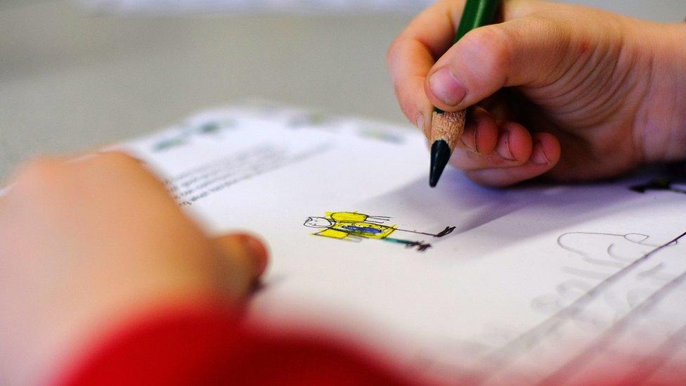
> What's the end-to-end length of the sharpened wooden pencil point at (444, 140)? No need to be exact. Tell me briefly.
Roughly 2 centimetres at its longest.
